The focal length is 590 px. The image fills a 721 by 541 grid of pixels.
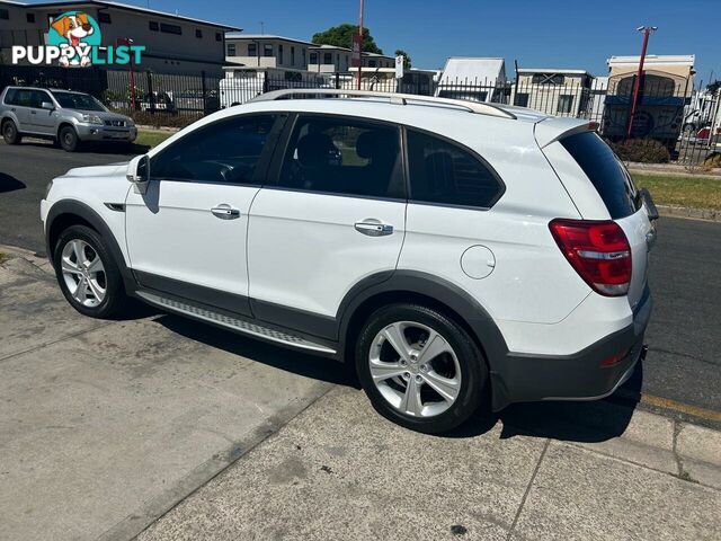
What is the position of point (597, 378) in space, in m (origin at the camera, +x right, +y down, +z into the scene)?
(1.13, 0.51, 2.80)

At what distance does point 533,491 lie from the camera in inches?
109

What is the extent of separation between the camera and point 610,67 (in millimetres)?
16141

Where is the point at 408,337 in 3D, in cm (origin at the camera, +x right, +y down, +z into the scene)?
(26, 36, 316)

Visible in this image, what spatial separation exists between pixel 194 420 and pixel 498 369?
5.51 feet

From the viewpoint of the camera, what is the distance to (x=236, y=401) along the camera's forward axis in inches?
137

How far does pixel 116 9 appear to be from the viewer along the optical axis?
145 ft

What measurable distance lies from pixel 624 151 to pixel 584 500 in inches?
577

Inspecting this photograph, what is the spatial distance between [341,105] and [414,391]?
1686mm

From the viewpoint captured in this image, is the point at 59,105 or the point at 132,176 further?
the point at 59,105

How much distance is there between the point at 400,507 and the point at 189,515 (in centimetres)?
93

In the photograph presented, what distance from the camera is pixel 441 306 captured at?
9.81ft

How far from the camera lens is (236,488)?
8.96 ft

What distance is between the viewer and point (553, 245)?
2693 millimetres

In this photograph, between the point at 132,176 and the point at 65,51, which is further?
the point at 65,51

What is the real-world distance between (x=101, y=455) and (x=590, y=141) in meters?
3.05

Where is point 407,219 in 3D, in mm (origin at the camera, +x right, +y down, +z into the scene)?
(238, -261, 2990)

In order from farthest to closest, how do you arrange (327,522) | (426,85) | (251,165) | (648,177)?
(426,85)
(648,177)
(251,165)
(327,522)

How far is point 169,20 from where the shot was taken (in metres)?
48.8

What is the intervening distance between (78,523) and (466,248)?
6.91ft

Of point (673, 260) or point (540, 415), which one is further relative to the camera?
point (673, 260)

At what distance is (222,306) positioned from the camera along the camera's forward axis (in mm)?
3766

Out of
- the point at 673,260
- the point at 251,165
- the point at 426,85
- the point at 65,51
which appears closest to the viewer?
the point at 251,165
